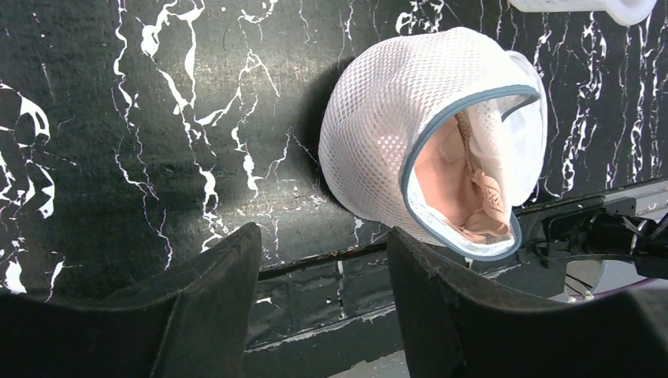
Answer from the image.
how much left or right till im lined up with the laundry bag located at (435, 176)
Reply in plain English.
To be in line with the laundry bag located at (435, 176), the fingertips should slide 0.101 m to the right.

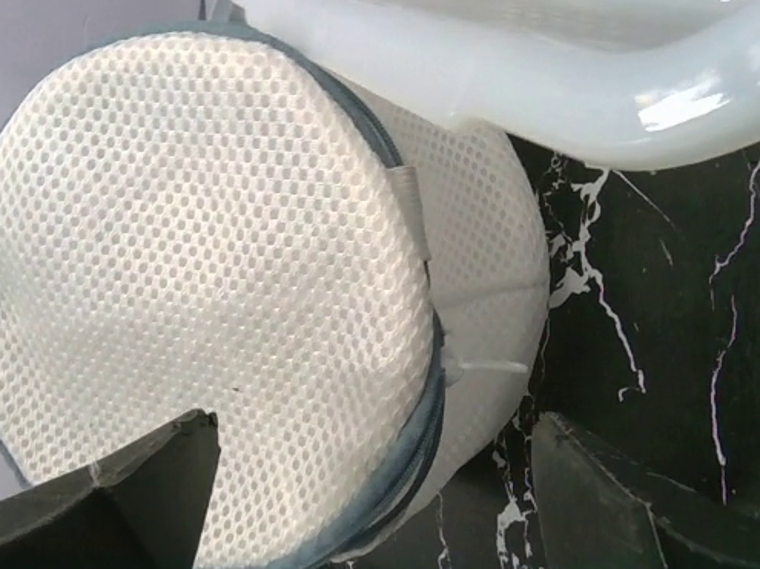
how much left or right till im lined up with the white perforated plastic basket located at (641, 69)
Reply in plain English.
To be in line with the white perforated plastic basket located at (641, 69), the fingertips should slide 0.034 m to the right.

